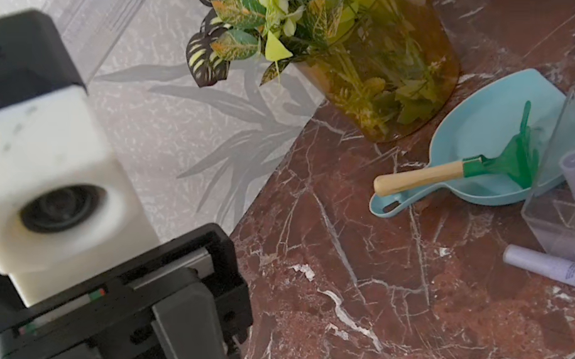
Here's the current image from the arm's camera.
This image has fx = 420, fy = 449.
Given the spot at pixel (239,53) and the spot at pixel (471,225), return the one farther from the camera.

the spot at pixel (239,53)

Distance between the spot at pixel (46,85) and the blue dustpan @ (486,95) please
Report lengths in m. If it isn't there, say "null".

0.507 meters

is the spot at pixel (209,22) more distant from the lens than the spot at pixel (540,298)

yes

Judging by depth only, is the spot at pixel (207,309) nearer to the viewer than the green rake @ (508,164)? If it isn't there, say "null".

yes

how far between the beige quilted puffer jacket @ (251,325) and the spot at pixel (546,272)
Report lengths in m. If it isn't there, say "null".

null

